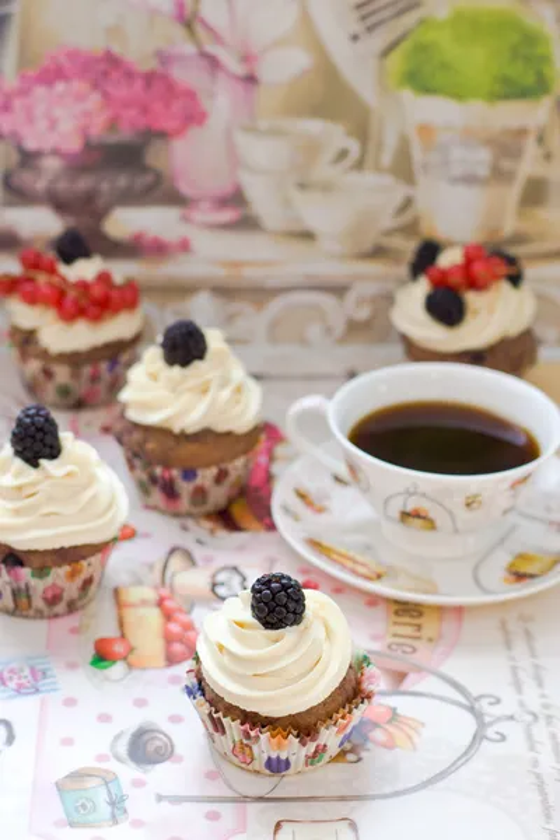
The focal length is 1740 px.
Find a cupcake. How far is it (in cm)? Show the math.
Pixel: (279, 678)
Edge pixels: (268, 574), (289, 772)
Span in the image = sqrt((289 - 268)**2 + (772 - 574)**2) = 199 px
Real span ~ 7.6 cm
Distance = focal length * real span / span in the image = 1740 * 7.6 / 199 = 66.5 cm
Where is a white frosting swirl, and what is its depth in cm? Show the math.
Pixel: (275, 655)
Edge pixels: (200, 660), (350, 653)
Span in the image = sqrt((350 - 200)**2 + (660 - 653)**2) = 150 px
Real span ~ 5.8 cm
Distance = focal length * real span / span in the image = 1740 * 5.8 / 150 = 67.3 cm
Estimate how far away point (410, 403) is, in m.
0.823
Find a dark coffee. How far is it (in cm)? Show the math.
Pixel: (444, 438)
Edge pixels: (352, 430), (538, 447)
Span in the image = sqrt((538 - 352)**2 + (447 - 430)**2) = 187 px
Real span ~ 8.6 cm
Distance = focal length * real span / span in the image = 1740 * 8.6 / 187 = 80.0 cm
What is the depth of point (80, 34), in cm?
88.1
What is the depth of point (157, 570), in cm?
78.3
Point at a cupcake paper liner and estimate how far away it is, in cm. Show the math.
Pixel: (282, 741)
Edge pixels: (212, 739), (359, 721)
Span in the image = sqrt((359 - 212)**2 + (739 - 721)**2) = 148 px
Real span ~ 5.7 cm
Distance = focal length * real span / span in the image = 1740 * 5.7 / 148 = 67.0 cm
